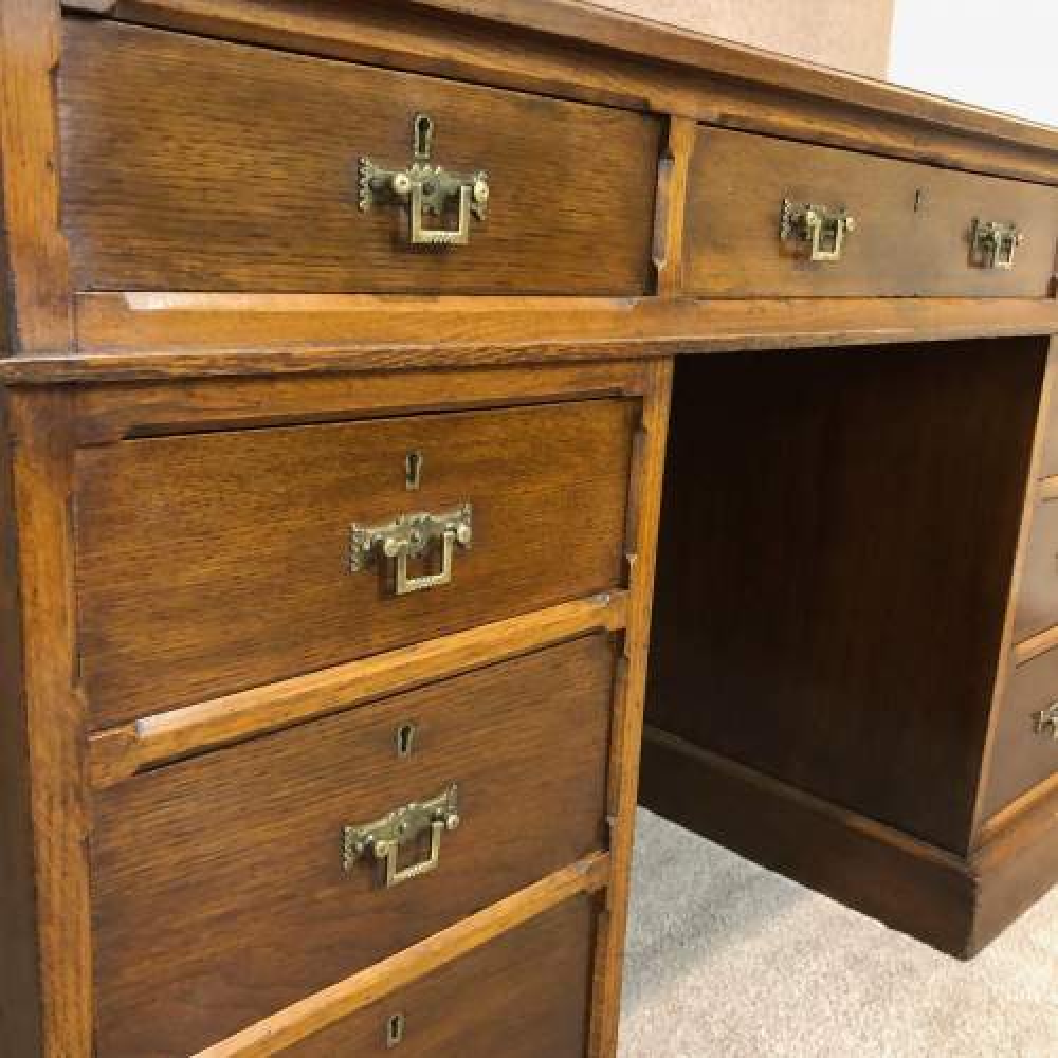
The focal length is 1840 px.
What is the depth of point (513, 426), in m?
1.177
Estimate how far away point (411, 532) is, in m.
1.128
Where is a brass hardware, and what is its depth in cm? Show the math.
Location: (426, 191)
Opposite edges: (362, 157), (483, 219)
Size in pixels = sqrt((483 - 362)^2 + (219 - 157)^2) = 136 px
Actual size ≈ 7.9 cm
Depth = focal length * actual size / size in pixels = 1840 * 7.9 / 136 = 106.9 cm
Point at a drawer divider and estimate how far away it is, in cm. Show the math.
Location: (339, 688)
Opposite edges: (89, 760), (623, 604)
Size in pixels = sqrt((623 - 89)^2 + (760 - 604)^2) = 556 px
Actual size ≈ 33.5 cm
Depth = focal length * actual size / size in pixels = 1840 * 33.5 / 556 = 110.9 cm
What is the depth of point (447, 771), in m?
1.211
